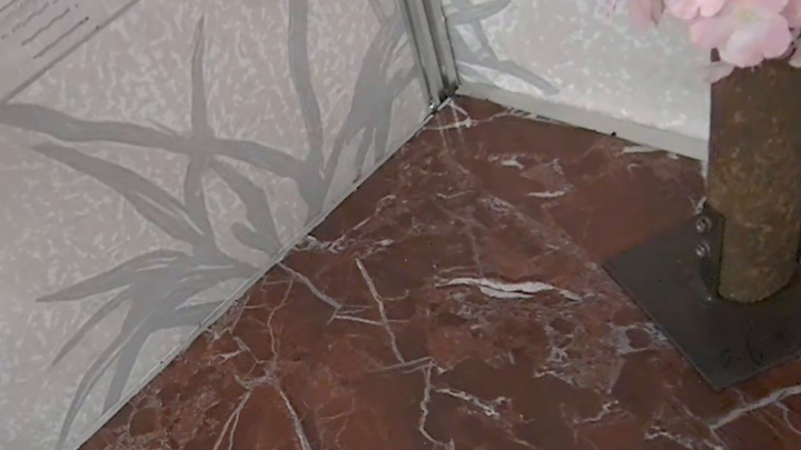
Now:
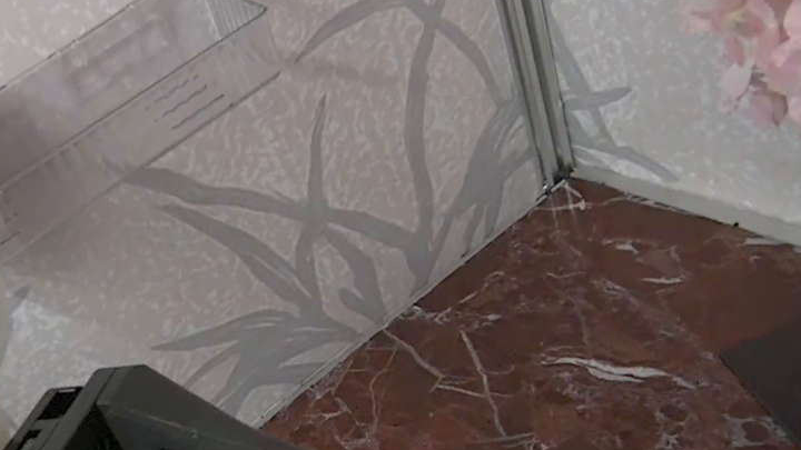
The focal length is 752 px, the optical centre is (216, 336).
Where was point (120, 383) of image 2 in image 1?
moved
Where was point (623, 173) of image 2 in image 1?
[506, 88]
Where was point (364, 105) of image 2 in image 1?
[245, 26]
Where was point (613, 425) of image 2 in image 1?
[506, 342]
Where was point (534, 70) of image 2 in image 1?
out of view
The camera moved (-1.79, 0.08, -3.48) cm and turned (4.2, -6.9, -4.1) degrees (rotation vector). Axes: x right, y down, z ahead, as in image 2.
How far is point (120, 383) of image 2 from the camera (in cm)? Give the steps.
Same point in image 1: it moved, so can't triangulate
Depth by eye ~ 23.2 cm
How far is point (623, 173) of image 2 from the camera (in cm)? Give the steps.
Same point in image 1: (506, 88)
Lens distortion: small, but non-square pixels can throw off triangulation
Depth by eye ~ 81.6 cm
